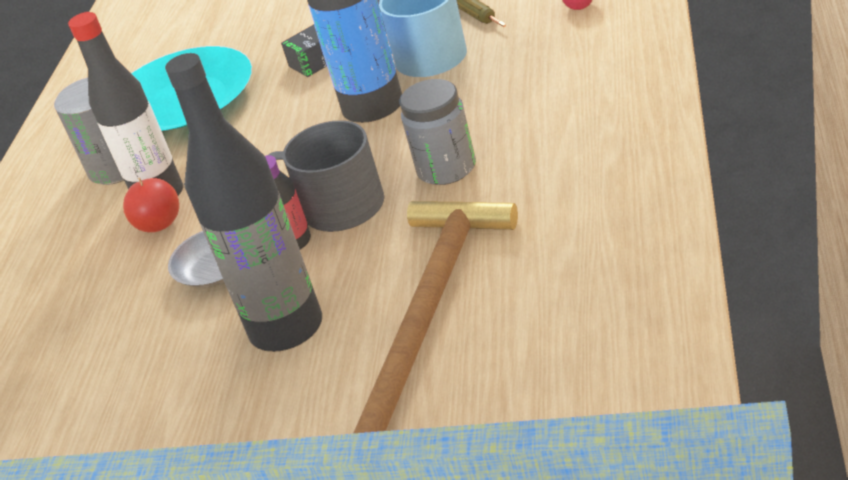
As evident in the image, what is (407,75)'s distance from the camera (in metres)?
1.528

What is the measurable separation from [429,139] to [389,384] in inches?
12.20

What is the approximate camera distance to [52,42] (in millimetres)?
3868

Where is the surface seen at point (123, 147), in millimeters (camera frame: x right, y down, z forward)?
(-329, -101, 1373)

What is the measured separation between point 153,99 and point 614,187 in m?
0.651

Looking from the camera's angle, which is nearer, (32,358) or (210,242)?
(210,242)

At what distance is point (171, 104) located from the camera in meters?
1.592

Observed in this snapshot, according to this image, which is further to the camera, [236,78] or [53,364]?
[236,78]

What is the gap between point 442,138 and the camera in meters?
1.296

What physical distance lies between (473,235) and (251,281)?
246 millimetres

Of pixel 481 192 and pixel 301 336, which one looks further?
pixel 481 192

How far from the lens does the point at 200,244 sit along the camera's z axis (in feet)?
4.374

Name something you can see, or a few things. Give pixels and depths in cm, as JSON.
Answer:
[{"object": "bottle", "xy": [122, 109], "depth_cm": 134.4}, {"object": "jar", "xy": [437, 132], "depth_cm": 129.0}]

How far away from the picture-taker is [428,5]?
1.554 metres

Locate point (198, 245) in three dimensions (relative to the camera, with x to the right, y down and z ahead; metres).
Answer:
(-0.240, 0.006, 1.333)

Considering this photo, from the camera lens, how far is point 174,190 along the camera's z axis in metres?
1.381

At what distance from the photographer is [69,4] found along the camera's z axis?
4057 millimetres

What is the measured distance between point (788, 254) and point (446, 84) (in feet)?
4.381
